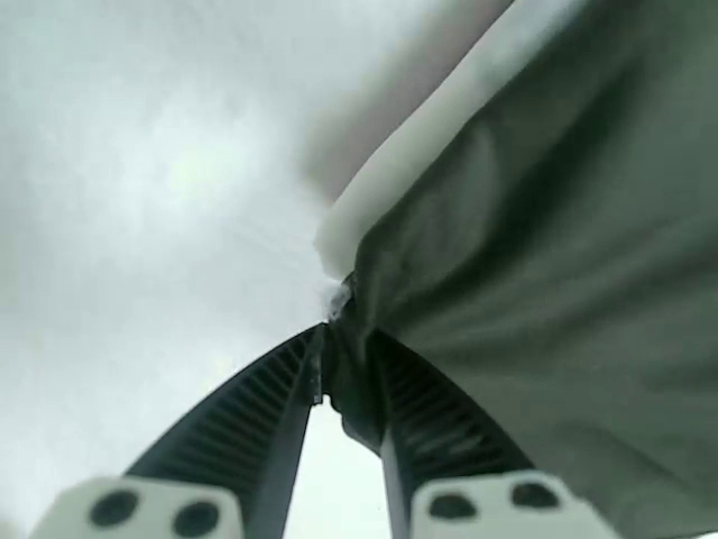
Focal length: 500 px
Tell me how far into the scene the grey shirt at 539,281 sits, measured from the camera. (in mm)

175 millimetres.

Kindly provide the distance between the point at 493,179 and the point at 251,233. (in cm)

8.8 centimetres.

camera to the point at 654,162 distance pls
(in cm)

16.1 centimetres.

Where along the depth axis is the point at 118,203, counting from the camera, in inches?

7.1 inches.

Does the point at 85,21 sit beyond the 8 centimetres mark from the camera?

Yes.

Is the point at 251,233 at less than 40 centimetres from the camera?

Yes.

